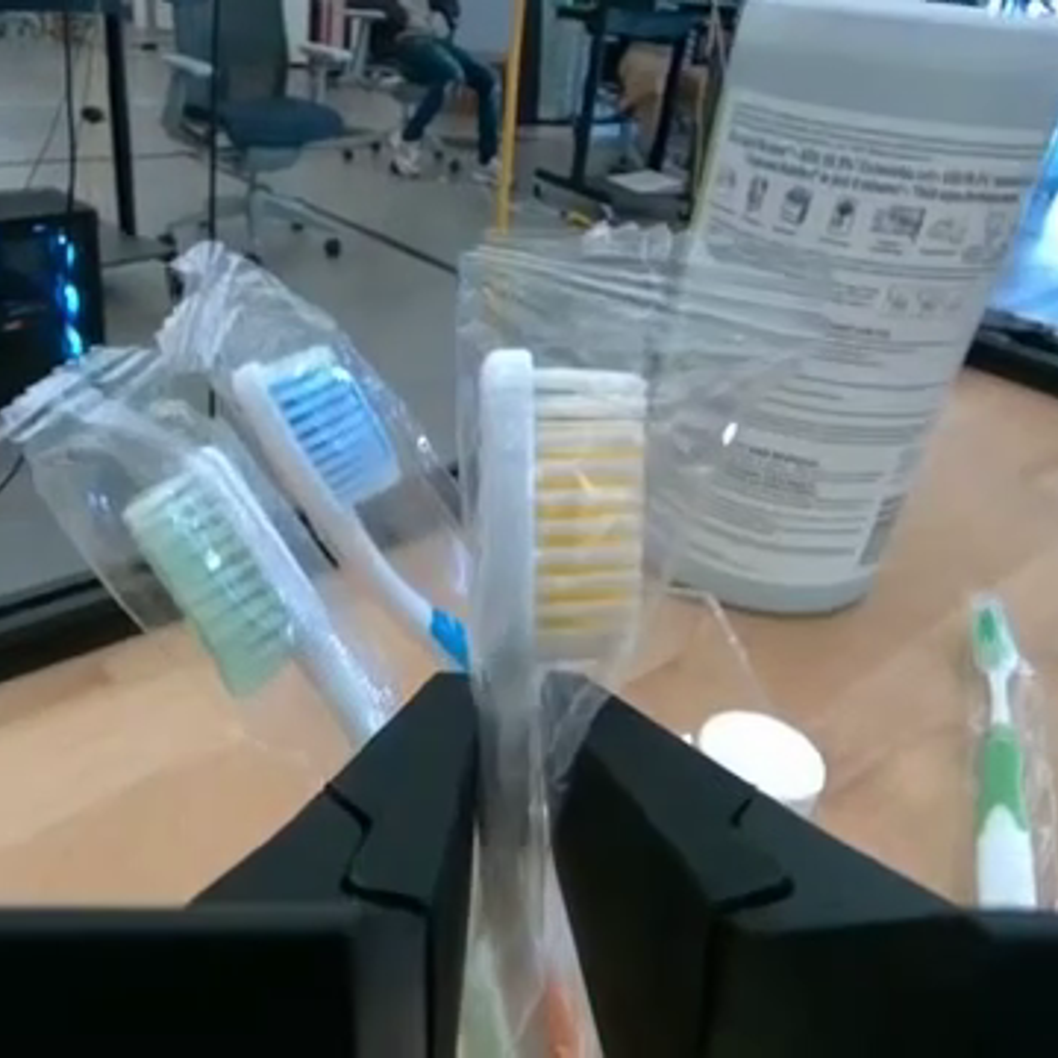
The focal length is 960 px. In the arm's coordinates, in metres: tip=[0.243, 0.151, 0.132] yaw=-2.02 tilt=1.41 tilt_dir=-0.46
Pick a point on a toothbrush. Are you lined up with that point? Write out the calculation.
Toothbrush: pixel (307, 412)
Spot straight below the gripper: (504, 704)
Error right in the picture ≈ -0.028 m
Error up in the picture ≈ 0.043 m
Picture right, in the arm's axes = (cos(yaw), sin(yaw)) = (cos(-2.02), sin(-2.02)) = (-0.434, -0.901)
Picture up, in the arm's axes = (-sin(yaw), cos(yaw)) = (0.901, -0.434)
Move = error right · picture right + error up · picture up = -0.028 · (-0.434, -0.901) + 0.043 · (0.901, -0.434) = (0.051, 0.007) m
Target = tip + move = (0.243, 0.151) + (0.051, 0.007) = (0.294, 0.158) m
Length of the move = √(0.051² + 0.007²) = 0.051 m
Lined up (within 0.02 m)? 0.051 ≥ 0.02, so no
